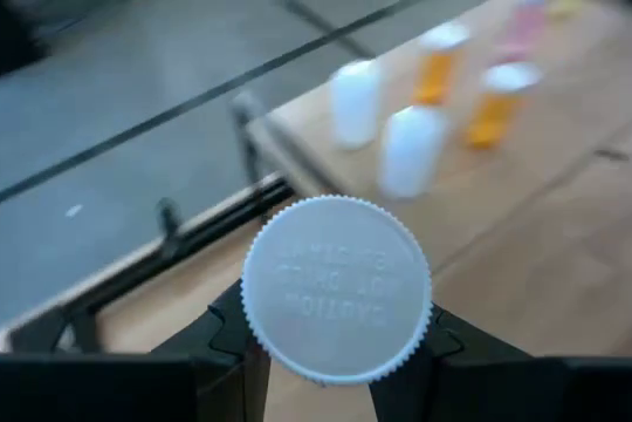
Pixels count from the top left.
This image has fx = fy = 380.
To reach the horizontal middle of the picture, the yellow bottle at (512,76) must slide left.
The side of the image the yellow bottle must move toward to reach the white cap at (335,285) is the left.
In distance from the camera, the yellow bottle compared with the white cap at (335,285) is farther.
